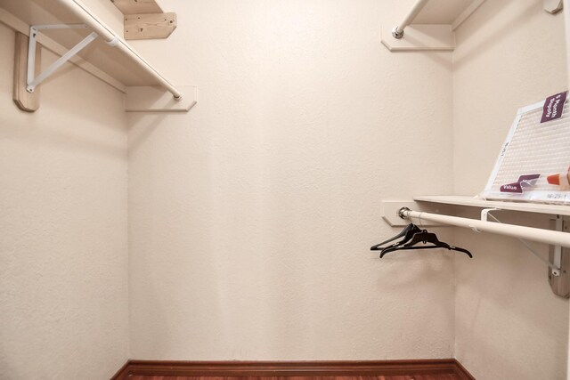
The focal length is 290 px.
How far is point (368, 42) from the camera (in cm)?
155.3
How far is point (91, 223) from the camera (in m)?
1.327
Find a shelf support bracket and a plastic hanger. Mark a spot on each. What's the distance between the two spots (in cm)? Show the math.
Shelf support bracket: at (56, 63), depth ≈ 102.6 cm
Plastic hanger: at (424, 240), depth ≈ 134.2 cm
Offset in the image plane ≈ 160.2 cm
Depth offset = 134.2 − 102.6 = 31.6 cm
Total distance = √(offset in the image plane² + depth offset²) = √(160.2² + 31.6²) = 163.3 cm
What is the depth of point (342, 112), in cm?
156.0
